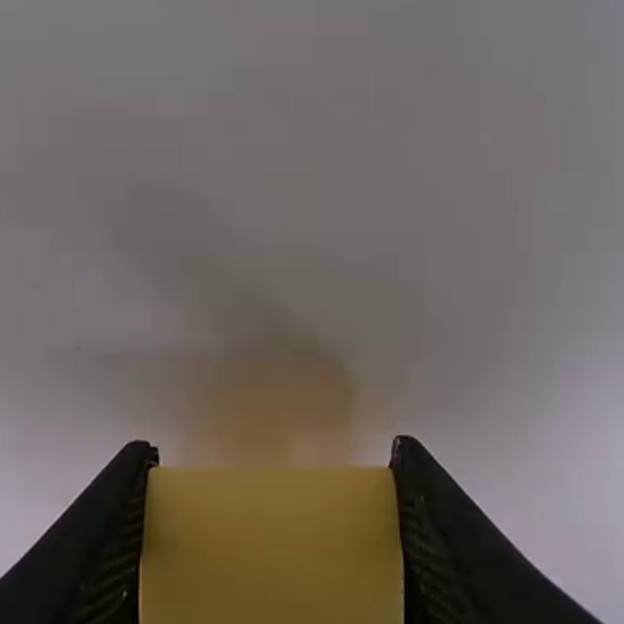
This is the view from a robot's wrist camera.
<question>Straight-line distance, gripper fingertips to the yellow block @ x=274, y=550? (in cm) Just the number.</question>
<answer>1.4</answer>
